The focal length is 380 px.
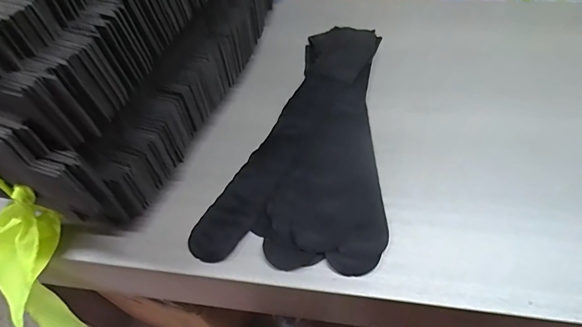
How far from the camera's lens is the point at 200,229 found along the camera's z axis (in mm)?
481

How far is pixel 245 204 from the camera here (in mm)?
492

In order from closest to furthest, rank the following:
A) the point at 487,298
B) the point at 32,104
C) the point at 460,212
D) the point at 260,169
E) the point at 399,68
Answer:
the point at 32,104, the point at 487,298, the point at 460,212, the point at 260,169, the point at 399,68

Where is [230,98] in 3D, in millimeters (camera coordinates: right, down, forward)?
(-94, -101, 606)

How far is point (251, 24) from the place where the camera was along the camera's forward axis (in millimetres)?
604

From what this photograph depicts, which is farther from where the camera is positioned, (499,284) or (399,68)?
(399,68)

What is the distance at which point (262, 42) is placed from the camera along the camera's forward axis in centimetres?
69.4

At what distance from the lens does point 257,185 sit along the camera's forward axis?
50.6 centimetres

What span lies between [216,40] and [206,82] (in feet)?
0.193

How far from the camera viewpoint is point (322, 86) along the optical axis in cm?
60.2

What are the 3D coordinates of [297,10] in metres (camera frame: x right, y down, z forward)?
(0.014, -0.303, 0.769)

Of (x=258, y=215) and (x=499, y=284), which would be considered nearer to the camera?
(x=499, y=284)

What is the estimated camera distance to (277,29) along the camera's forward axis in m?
0.722

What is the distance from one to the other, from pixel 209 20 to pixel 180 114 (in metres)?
0.128

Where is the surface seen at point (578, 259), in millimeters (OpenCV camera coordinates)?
(313, 105, 406)

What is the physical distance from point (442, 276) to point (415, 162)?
160mm

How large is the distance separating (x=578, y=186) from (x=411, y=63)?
0.309 m

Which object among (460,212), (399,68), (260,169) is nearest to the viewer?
(460,212)

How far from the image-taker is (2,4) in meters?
0.315

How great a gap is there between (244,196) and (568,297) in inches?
14.88

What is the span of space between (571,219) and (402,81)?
304mm

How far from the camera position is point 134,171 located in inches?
17.21

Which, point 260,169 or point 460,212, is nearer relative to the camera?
point 460,212
